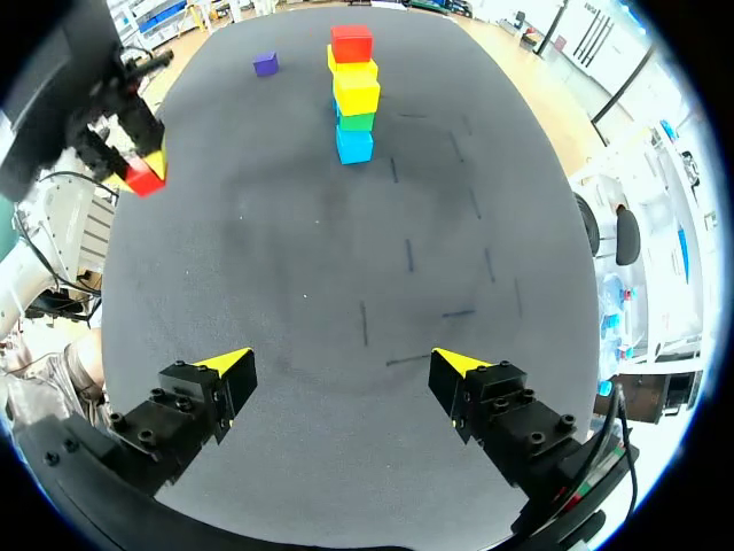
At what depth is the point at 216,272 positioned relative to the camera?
0.204 metres

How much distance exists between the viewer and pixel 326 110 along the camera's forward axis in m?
0.246

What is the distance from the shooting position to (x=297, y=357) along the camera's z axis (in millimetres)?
190

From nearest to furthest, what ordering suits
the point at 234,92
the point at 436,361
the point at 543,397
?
the point at 436,361, the point at 543,397, the point at 234,92

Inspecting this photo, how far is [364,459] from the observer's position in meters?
0.170

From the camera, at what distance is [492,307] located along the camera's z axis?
0.201m

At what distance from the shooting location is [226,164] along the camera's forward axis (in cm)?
22.9

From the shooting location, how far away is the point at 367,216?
0.711 ft

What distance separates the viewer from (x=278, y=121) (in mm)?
242

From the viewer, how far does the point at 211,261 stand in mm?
206

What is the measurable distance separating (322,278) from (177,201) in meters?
0.198

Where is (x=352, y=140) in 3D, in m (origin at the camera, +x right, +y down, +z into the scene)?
(0.000, -0.118, 0.202)

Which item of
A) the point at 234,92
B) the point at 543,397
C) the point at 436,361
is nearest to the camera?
the point at 436,361

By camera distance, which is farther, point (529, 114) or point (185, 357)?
point (529, 114)

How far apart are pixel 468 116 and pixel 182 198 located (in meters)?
0.372

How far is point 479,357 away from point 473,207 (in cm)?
14.8

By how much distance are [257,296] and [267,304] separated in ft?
0.040

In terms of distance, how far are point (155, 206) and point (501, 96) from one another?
535 millimetres

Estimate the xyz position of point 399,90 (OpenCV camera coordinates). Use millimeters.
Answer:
(63, -240, 259)

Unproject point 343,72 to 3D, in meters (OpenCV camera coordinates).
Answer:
(-0.008, -0.159, 0.150)

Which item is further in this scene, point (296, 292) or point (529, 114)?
point (529, 114)

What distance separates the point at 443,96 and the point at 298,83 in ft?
0.663

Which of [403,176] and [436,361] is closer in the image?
[436,361]
